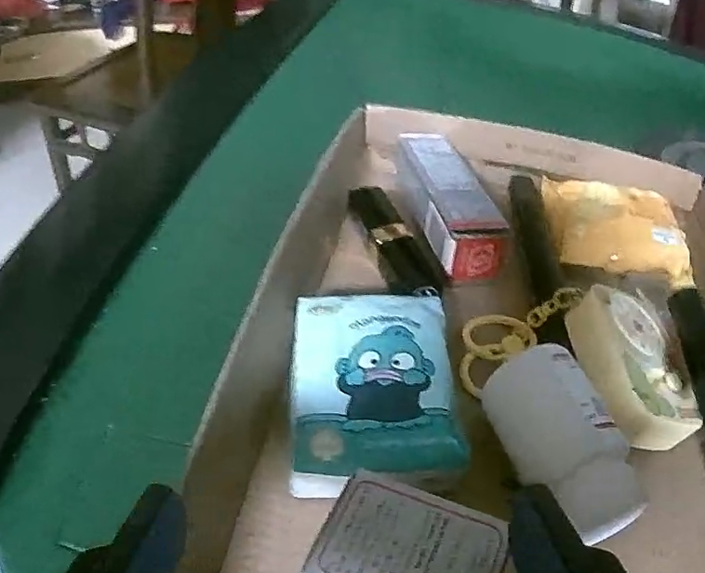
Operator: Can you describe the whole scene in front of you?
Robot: A shallow open cardboard box sits on a green surface with a dark raised edge. Inside are a teal pack with a cartoon character, a white bottle, a long box with a red end, a yellow pouch, a pale yellow object with a chain, some black items and a printed card or box. Two dark gripper tips show at the bottom, and furniture is visible in the background.
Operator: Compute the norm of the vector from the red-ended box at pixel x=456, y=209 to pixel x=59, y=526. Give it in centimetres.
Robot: 20.5 cm
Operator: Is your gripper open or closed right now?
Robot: It is open.
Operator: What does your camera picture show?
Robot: It shows an open cardboard box of assorted small items, including a teal cartoon pack and a white bottle, on a green surface.
